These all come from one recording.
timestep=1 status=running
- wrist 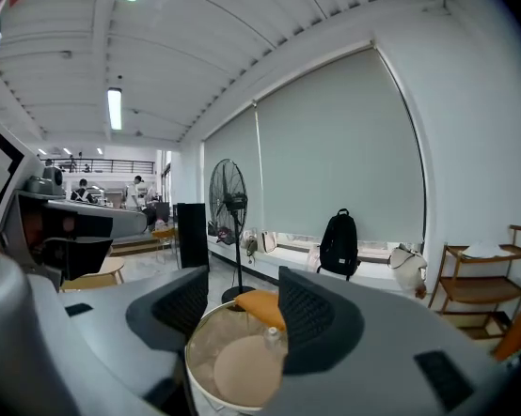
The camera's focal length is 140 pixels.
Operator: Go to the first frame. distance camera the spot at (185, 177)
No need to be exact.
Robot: 3.0 metres.
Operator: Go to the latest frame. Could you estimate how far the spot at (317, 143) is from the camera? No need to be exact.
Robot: 1.3 metres.
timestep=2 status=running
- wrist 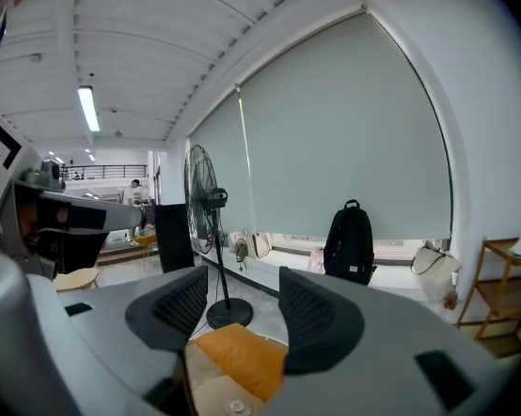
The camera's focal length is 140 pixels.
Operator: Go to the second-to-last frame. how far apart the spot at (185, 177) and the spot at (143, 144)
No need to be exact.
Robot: 1.3 metres.
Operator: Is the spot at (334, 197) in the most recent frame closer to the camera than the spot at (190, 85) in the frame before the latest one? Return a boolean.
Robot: True
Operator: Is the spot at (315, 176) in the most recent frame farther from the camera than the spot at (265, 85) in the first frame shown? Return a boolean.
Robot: False
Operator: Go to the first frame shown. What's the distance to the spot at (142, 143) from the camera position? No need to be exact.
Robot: 2.5 metres.
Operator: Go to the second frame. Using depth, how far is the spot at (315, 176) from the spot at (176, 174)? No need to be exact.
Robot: 2.7 metres.
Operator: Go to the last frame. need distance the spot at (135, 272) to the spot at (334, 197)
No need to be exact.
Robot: 2.8 metres.
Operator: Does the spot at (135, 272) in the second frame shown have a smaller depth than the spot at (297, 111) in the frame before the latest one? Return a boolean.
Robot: False
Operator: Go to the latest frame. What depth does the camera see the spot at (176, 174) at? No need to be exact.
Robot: 2.6 metres.
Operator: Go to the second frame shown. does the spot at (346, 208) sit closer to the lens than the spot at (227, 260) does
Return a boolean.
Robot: True
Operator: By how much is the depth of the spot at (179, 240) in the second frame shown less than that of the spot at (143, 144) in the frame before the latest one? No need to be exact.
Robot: 1.1 metres.
